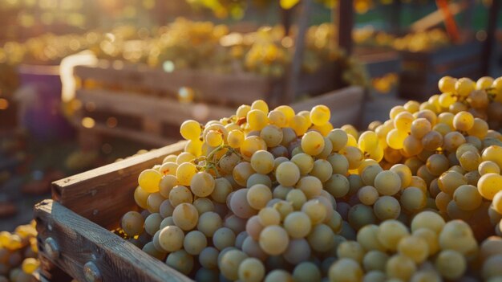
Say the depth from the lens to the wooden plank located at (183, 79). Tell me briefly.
Looks like 1.38 metres.

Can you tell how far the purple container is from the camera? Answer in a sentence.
The purple container sits about 1.74 metres away.

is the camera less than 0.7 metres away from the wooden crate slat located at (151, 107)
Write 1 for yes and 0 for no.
0

